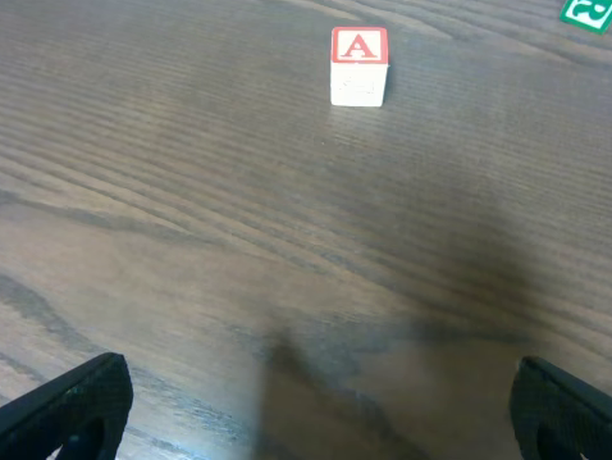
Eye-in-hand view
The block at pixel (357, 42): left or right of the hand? Right
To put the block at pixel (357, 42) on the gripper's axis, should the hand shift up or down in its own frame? Up
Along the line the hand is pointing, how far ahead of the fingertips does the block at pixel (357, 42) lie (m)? ~0.173 m
